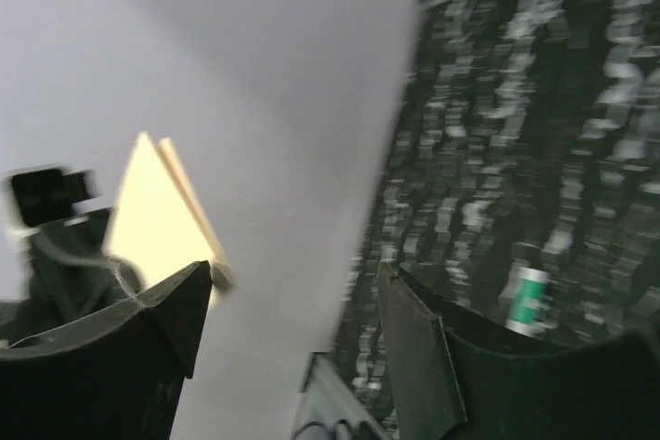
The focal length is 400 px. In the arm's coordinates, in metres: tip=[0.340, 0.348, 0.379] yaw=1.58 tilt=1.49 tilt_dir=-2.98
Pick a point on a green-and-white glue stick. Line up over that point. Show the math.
Green-and-white glue stick: at (533, 279)
Where the gripper would land: right of the picture
Gap right in the picture ≈ -0.125 m
Gap up in the picture ≈ 0.102 m
Picture right, in the arm's axes = (cos(yaw), sin(yaw)) = (cos(1.58), sin(1.58)) = (-0.009, 1.000)
Picture up, in the arm's axes = (-sin(yaw), cos(yaw)) = (-1.000, -0.009)
Move = gap right × picture right + gap up × picture up = -0.125 × (-0.009, 1.000) + 0.102 × (-1.000, -0.009) = (-0.101, -0.126) m
Target = tip + move = (0.340, 0.348) + (-0.101, -0.126) = (0.239, 0.222) m
Length of the move = √((-0.101)² + (-0.126)²) = 0.161 m
Lined up already (within 0.02 m)? 0.161 ≥ 0.02, so no
